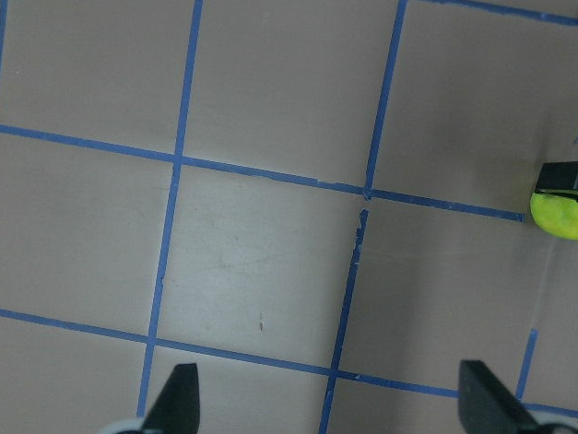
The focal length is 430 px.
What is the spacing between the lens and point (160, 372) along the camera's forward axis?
562 millimetres

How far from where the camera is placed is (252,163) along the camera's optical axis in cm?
53.2

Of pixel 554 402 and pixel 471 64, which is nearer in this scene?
pixel 471 64

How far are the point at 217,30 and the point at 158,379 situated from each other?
17.68 inches

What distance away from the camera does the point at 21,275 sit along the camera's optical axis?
21.90 inches

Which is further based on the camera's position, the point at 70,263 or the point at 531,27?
the point at 70,263

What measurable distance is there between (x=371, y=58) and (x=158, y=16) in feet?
0.863

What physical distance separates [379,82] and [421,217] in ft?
0.566

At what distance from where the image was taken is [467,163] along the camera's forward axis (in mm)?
521

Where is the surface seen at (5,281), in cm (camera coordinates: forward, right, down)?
(55.8, -36.8, 8.4)

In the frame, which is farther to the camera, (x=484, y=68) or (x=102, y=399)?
(x=102, y=399)

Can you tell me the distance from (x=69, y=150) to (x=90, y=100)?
6.8 cm

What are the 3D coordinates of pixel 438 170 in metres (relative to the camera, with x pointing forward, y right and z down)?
(0.524, 0.183, -0.057)

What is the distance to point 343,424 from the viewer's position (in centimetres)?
56.0

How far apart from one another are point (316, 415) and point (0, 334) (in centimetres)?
43.0

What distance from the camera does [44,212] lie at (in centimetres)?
54.7

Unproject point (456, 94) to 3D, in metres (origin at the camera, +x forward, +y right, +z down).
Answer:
(0.514, 0.202, -0.148)

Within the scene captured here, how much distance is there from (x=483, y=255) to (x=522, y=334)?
115 mm

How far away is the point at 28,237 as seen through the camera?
551mm

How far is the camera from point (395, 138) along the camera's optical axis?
0.522 metres

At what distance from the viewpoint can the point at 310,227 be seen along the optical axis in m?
0.536
